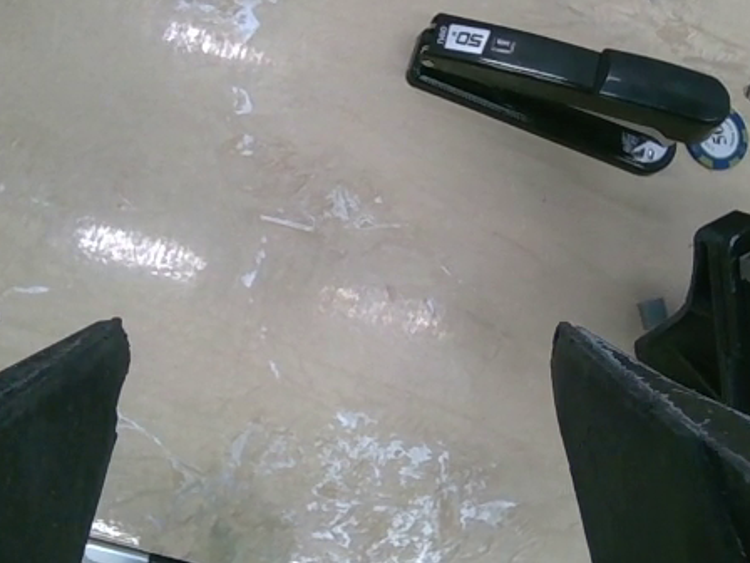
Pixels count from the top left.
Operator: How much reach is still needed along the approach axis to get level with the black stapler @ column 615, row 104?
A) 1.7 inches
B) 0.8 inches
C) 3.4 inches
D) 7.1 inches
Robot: D
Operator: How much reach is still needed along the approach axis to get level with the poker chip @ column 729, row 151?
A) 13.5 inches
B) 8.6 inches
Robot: B
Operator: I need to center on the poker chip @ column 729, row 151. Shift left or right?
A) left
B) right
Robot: B
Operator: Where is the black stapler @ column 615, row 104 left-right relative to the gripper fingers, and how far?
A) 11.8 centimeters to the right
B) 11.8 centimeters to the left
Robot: A
